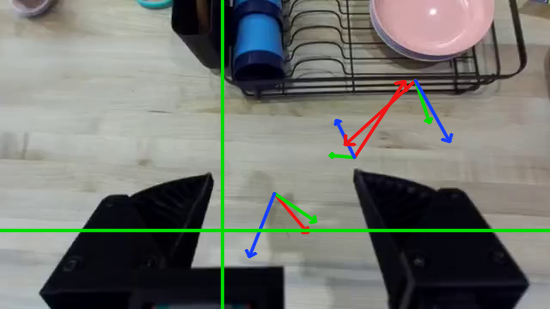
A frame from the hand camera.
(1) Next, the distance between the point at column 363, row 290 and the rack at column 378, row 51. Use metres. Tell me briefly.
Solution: About 0.369 metres, straight-line.
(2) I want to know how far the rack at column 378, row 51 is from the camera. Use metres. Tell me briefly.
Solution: Maybe 0.516 metres.
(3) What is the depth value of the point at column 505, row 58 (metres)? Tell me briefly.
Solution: Depth: 0.503 metres.
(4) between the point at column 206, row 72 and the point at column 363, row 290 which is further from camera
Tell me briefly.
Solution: Farther: the point at column 206, row 72
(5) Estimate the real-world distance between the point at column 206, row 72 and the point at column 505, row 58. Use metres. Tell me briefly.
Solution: Looks like 0.484 metres.
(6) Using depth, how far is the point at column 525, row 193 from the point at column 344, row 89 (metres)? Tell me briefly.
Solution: Close to 0.304 metres.
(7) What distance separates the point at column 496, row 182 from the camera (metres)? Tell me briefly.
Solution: 0.460 metres.
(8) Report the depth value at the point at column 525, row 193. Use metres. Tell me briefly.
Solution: Roughly 0.455 metres.
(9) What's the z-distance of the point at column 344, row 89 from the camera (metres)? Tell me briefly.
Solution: Close to 0.505 metres.
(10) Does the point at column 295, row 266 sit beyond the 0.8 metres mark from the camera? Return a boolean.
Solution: False
